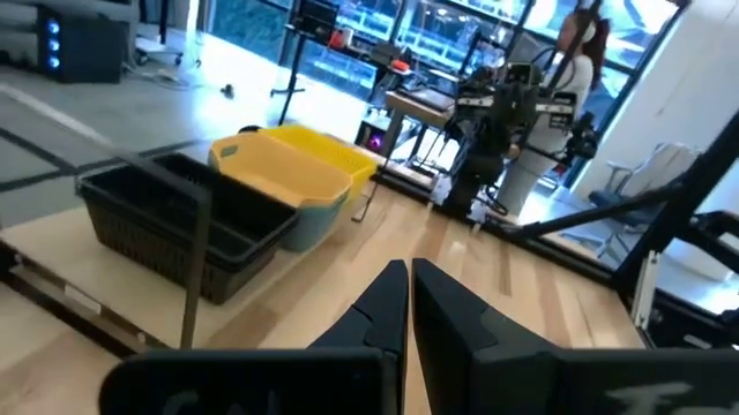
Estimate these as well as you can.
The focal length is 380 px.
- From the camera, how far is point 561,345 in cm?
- 53.2 centimeters
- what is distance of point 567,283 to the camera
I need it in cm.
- 72.3 centimeters
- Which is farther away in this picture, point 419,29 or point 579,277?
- point 419,29
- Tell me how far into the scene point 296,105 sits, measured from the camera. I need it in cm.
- 439.8 centimeters
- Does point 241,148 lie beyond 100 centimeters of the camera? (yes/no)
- no
